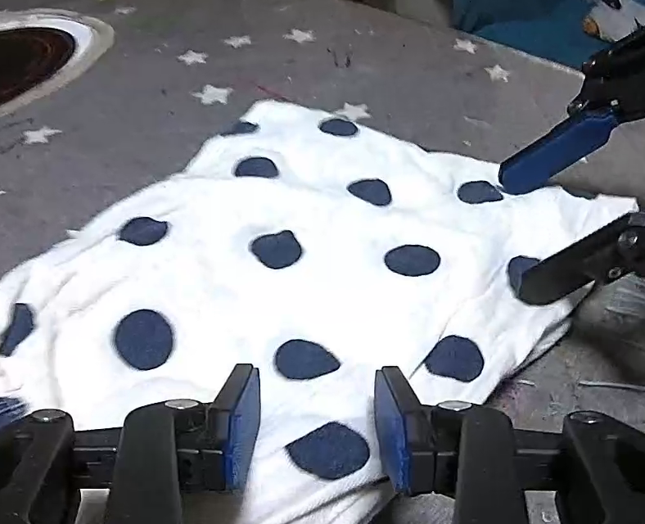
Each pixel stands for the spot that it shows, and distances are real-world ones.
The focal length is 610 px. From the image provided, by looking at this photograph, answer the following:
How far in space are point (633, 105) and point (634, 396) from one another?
4.82 inches

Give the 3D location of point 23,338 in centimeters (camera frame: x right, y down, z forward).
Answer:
(-9.6, 2.6, 17.9)

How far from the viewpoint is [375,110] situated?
1.248 ft

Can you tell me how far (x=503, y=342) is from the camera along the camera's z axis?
0.20 m

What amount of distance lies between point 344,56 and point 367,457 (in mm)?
363

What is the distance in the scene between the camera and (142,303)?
0.646 ft

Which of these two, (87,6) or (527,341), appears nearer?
(527,341)

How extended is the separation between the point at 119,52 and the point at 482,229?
1.199 feet

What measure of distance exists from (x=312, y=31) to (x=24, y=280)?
374 mm

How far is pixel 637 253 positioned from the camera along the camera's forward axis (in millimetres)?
185

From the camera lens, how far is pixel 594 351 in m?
0.23

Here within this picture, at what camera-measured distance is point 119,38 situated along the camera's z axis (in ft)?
1.65

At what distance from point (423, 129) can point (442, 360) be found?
0.21m

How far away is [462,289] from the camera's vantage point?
0.713 ft

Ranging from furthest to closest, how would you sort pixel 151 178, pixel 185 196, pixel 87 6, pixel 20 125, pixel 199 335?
pixel 87 6 → pixel 20 125 → pixel 151 178 → pixel 185 196 → pixel 199 335

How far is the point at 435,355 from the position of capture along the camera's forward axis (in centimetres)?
19.3

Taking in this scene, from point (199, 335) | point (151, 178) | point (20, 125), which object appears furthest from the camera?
point (20, 125)

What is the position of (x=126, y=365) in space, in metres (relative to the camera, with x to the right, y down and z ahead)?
(-0.061, 0.033, 0.182)

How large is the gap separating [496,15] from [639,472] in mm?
1466

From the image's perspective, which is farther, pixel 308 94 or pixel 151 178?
pixel 308 94

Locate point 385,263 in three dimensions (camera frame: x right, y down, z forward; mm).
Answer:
(23, 1, 225)

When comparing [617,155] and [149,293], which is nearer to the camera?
[149,293]

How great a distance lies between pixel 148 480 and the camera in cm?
8.0
